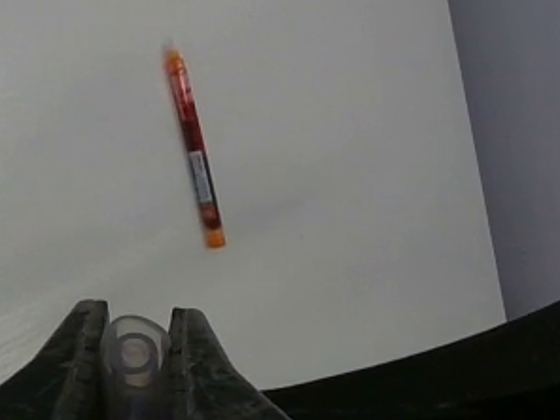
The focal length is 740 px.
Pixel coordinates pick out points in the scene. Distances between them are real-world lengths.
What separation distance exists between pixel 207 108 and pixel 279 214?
0.09 meters

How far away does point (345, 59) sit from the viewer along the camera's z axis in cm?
55.7

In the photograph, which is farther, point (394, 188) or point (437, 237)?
point (437, 237)

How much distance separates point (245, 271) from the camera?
454 mm

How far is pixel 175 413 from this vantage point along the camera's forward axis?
87 mm

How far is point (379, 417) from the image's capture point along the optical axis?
6.50 inches

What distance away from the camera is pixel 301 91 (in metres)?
0.51

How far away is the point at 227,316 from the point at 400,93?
267 millimetres

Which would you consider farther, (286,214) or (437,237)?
(437,237)

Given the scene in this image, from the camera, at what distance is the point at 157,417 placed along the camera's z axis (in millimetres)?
127

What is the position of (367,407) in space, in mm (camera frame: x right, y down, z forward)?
(19, 44, 167)

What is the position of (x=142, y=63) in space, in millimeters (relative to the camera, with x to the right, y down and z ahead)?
(-75, -79, 399)

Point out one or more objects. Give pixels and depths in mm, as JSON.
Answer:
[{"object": "purple pen", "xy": [137, 405], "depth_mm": 125}]

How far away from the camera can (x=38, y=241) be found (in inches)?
13.34

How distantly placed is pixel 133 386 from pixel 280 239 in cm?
36.1

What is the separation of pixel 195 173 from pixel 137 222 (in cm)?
5.2

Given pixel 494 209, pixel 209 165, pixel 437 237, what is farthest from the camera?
pixel 494 209

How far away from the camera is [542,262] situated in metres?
0.77
